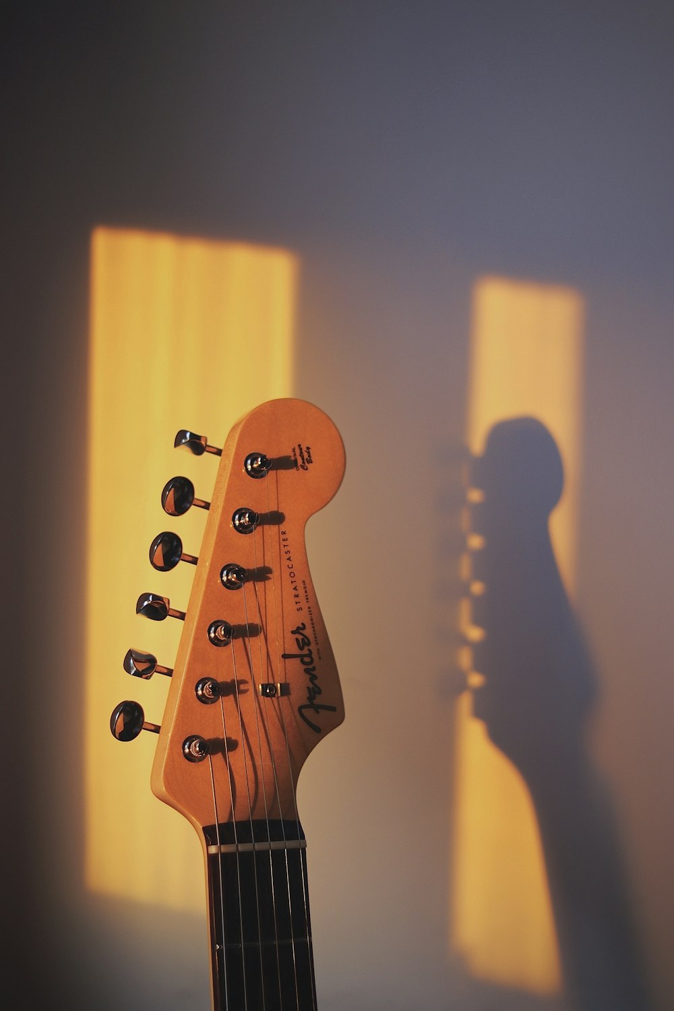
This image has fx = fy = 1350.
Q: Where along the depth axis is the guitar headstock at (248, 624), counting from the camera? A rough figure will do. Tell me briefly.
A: It's 0.56 m away.
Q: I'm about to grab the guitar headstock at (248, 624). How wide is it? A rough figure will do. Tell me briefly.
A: About 0.08 m.
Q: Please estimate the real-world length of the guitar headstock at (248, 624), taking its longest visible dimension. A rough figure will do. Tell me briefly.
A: 0.18 m.
